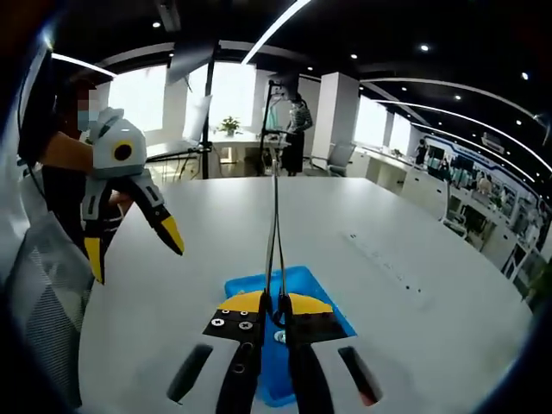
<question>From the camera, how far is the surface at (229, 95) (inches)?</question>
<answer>138.1 in</answer>
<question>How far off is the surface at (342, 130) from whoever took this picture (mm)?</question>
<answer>3849 mm</answer>
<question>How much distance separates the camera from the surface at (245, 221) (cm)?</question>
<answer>45.5 cm</answer>
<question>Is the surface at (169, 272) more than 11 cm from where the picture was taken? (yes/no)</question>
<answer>yes</answer>
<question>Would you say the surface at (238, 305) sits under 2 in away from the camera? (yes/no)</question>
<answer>no</answer>
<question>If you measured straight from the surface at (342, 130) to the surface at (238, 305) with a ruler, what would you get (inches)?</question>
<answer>178.5 in</answer>
